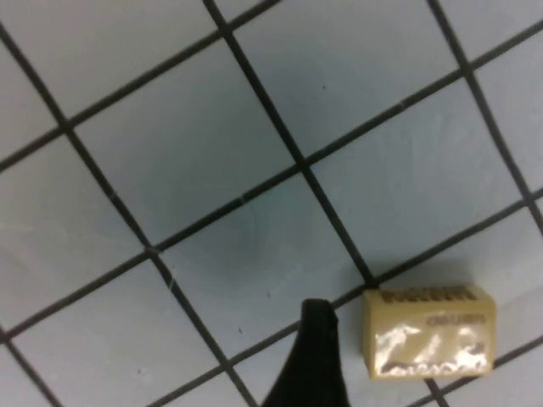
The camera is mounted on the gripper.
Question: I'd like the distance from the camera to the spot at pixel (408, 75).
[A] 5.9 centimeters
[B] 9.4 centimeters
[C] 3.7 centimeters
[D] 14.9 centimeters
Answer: D

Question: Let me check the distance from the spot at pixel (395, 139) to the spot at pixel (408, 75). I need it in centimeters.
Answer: 1.9 centimeters

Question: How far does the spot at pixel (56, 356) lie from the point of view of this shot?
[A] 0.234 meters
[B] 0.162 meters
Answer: B

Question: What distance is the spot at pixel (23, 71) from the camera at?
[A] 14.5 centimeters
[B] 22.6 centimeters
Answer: A

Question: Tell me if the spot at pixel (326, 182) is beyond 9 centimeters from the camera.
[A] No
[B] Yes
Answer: B

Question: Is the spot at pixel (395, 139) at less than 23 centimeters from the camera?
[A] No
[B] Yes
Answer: B

